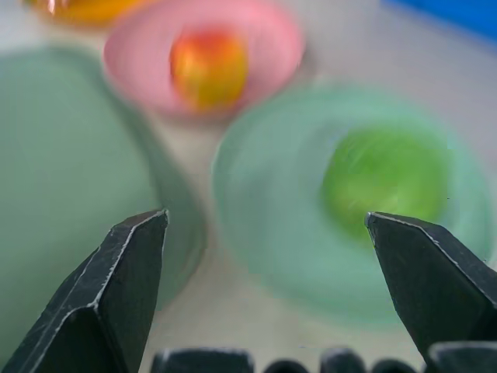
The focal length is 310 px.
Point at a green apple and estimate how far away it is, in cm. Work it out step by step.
Position in the image: (384, 183)
Opposite edges: (322, 186), (446, 186)
Apparent size = 446 - 322 = 124 px
Real size ≈ 9.1 cm
Distance from the camera = focal length · real size / apparent size = 310 · 9.1 / 124 = 22.8 cm
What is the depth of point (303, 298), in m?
0.187
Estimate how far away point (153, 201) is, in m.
0.223
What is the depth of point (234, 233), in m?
0.211
